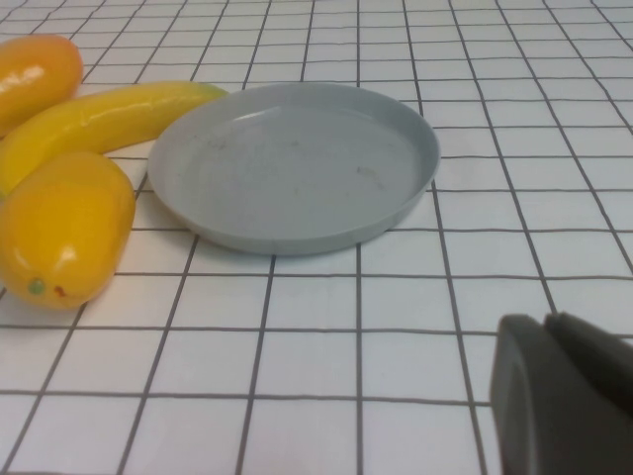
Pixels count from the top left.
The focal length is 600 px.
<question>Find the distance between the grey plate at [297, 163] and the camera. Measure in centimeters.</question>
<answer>I'd estimate 41.7 centimeters.</answer>
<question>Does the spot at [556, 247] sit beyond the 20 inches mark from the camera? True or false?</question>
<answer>False</answer>
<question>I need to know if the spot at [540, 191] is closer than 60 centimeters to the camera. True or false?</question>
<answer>True</answer>
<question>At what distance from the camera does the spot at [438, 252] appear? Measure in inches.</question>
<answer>It's 13.6 inches away.</answer>
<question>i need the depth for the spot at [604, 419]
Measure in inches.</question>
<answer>About 3.1 inches from the camera.</answer>
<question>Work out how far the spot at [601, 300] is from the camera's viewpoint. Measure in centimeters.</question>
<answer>31.2 centimeters from the camera.</answer>
